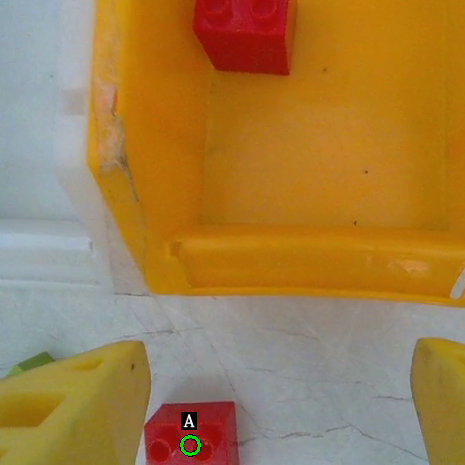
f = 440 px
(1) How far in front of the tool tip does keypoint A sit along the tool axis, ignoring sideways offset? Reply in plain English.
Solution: It's 35 mm.
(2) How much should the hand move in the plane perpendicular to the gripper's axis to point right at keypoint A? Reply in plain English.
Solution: 31 mm to the left and 79 mm down, roughly.
